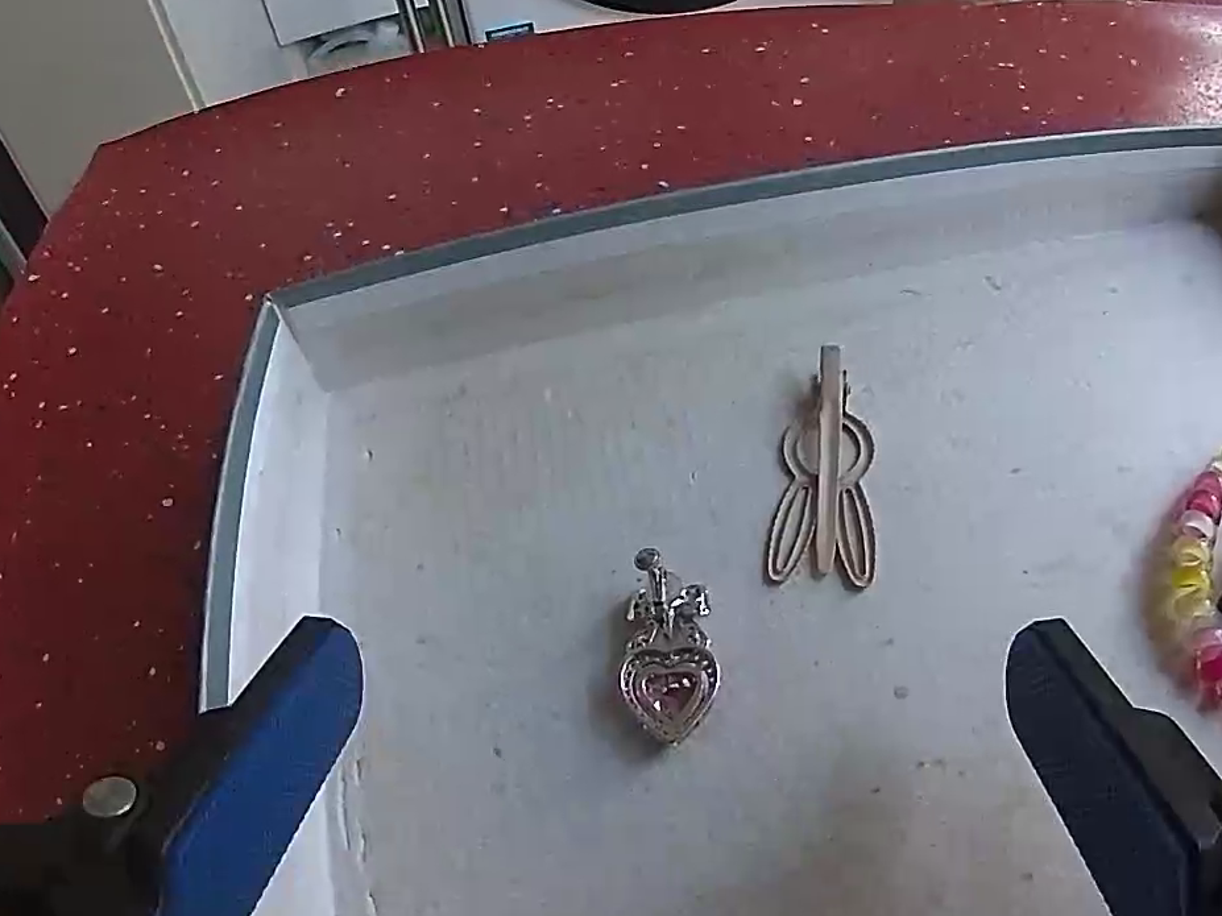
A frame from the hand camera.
For this image, determine the depth of the small silver charm near (670, 668).
A: 14.3 centimetres B: 29.8 centimetres C: 61.9 centimetres
A
I'm curious how wide the small silver charm near (670, 668) is.
1.5 centimetres
